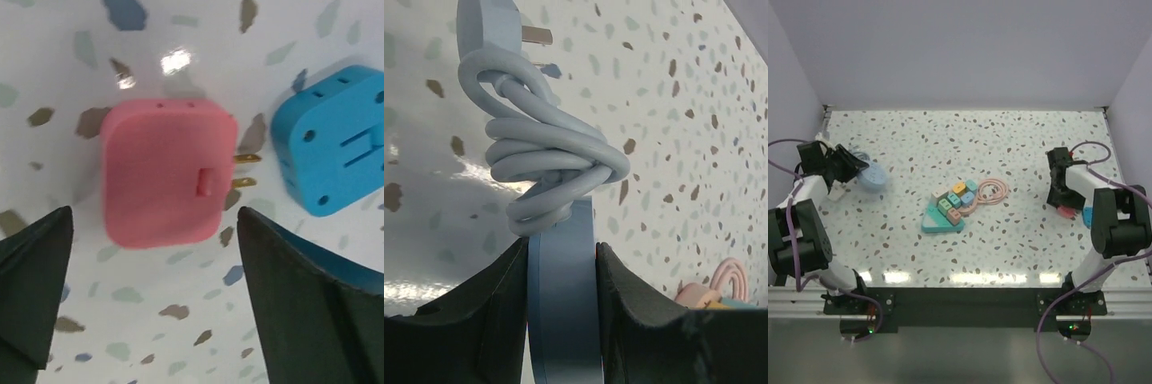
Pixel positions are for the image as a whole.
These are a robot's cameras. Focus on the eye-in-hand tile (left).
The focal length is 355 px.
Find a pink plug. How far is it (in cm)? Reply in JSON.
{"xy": [167, 172], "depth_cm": 14.4}
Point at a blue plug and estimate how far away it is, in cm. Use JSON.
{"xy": [339, 145], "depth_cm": 15.9}
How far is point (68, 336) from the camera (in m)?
0.198
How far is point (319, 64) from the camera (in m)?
0.156
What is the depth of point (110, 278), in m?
0.185
